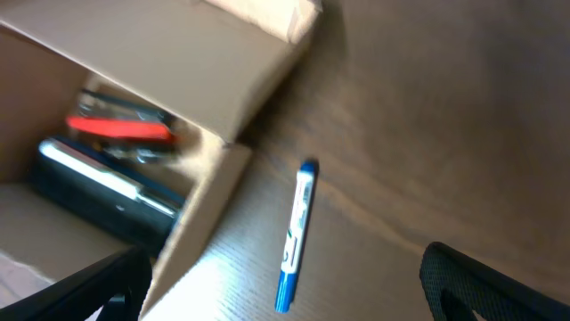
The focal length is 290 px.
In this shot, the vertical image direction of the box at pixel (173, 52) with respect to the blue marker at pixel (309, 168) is up.
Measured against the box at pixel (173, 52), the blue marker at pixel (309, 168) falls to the right in the image.
